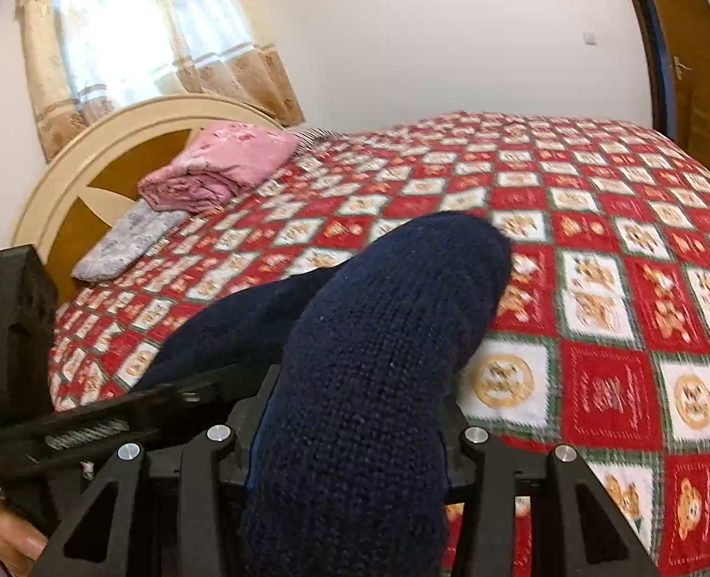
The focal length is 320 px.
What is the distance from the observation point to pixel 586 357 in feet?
0.68

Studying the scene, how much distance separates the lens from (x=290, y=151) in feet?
4.10

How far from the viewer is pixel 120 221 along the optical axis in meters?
0.95

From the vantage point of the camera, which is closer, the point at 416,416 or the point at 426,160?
the point at 416,416

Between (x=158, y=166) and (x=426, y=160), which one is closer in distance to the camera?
(x=426, y=160)

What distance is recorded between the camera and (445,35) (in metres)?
1.42

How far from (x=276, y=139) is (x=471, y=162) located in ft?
2.87

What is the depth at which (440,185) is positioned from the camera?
0.59 meters

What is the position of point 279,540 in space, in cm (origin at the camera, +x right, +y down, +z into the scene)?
(-1.8, 6.2, 5.7)

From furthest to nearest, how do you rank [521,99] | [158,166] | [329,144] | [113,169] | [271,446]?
[521,99], [329,144], [158,166], [113,169], [271,446]

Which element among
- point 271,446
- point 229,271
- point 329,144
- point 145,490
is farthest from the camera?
point 329,144

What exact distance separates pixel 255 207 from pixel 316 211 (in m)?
0.26

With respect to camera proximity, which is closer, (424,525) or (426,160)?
(424,525)

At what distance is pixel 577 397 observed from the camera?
0.607 ft

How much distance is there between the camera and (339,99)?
5.957 feet

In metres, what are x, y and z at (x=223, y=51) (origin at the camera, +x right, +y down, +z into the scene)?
(-0.708, -1.307, 1.245)

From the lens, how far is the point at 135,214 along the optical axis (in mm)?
986

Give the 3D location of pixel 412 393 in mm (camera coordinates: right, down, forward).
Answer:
(15, 28, 78)

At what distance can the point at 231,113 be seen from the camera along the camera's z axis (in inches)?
54.00

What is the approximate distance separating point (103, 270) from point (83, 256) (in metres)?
0.27

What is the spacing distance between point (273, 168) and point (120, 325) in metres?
0.81

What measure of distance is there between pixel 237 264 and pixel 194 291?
0.314 ft

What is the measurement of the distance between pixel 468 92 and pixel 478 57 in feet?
0.86
